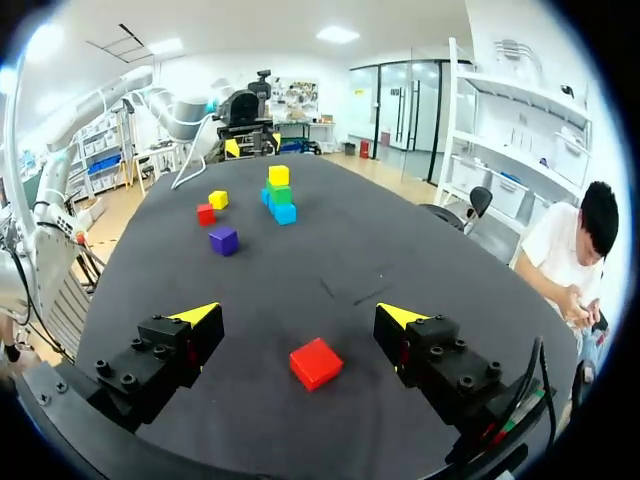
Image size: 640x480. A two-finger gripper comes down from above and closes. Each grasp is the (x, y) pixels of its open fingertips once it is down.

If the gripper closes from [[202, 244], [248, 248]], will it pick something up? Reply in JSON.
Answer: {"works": true}

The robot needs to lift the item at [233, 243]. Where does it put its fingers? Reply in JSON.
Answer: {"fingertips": [[205, 249], [244, 240]]}

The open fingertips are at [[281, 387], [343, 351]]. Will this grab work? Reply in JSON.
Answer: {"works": true}

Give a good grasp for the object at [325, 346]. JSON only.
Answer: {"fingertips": [[287, 384], [339, 354]]}

